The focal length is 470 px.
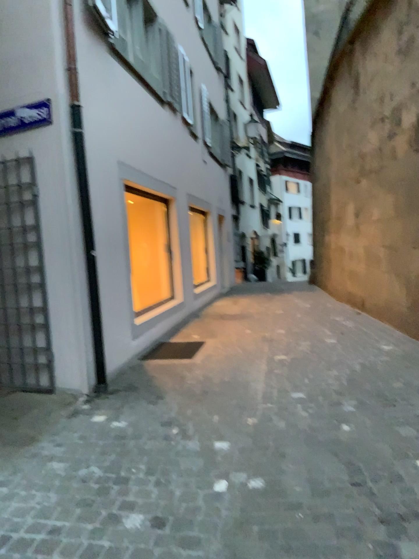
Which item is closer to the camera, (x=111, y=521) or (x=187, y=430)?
(x=111, y=521)

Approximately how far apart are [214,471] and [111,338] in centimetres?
202

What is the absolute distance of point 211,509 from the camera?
2.31m

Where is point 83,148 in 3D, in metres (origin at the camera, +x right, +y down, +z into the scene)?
(-1.09, -1.08, 4.02)

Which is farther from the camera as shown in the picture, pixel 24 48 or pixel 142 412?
pixel 24 48

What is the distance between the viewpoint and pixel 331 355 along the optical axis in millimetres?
4977

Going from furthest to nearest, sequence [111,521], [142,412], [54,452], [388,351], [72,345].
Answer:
[388,351] > [72,345] > [142,412] > [54,452] > [111,521]

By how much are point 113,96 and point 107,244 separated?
149 cm

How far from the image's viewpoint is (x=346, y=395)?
3.77 metres

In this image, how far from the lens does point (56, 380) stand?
4230mm

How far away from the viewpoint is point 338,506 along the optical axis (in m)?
2.24

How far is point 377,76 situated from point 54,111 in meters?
3.15

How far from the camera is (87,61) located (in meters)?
4.14

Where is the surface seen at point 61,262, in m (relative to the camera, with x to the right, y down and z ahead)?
(-1.30, -0.10, 4.12)

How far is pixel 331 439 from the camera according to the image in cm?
299

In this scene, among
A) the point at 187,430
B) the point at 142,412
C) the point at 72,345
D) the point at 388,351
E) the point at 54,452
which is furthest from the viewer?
the point at 388,351

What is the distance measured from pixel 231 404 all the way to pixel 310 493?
56.9 inches

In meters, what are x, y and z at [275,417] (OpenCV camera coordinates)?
(0.49, 1.07, 3.45)

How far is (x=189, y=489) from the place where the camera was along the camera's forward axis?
2.49 m

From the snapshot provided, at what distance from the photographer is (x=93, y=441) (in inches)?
124

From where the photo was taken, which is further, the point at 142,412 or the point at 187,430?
the point at 142,412

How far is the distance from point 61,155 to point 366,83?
9.84 ft

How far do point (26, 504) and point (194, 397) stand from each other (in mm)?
1796
